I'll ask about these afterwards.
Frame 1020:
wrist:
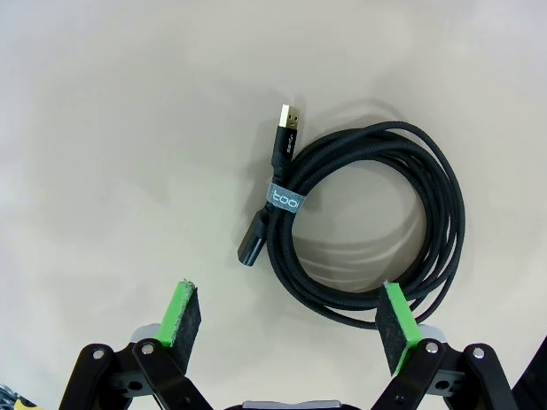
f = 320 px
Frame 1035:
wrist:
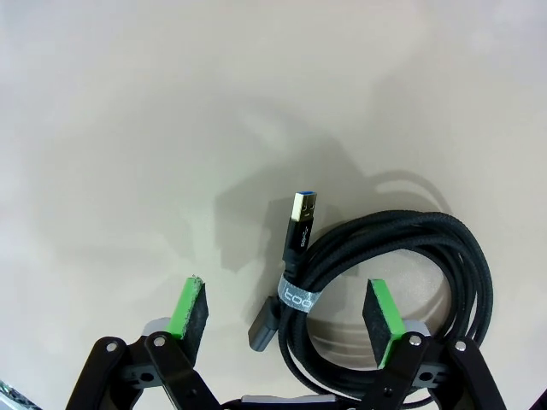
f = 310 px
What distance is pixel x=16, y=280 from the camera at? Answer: 0.206 metres
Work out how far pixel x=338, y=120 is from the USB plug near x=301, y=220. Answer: 0.051 metres
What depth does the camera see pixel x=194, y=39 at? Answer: 0.136 metres
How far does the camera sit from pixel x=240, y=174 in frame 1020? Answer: 0.196 metres
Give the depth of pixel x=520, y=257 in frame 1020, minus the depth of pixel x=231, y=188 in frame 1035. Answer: 0.043 metres
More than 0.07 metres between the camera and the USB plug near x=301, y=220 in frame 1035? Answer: yep
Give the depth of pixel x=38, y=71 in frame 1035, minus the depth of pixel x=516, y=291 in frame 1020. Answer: -0.059 metres
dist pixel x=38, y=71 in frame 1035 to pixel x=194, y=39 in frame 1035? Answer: 0.118 metres
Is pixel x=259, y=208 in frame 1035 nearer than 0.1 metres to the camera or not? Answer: nope
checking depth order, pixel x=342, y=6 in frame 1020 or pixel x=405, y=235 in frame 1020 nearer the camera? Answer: pixel x=342, y=6 in frame 1020
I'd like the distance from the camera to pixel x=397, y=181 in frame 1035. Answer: 0.146 metres
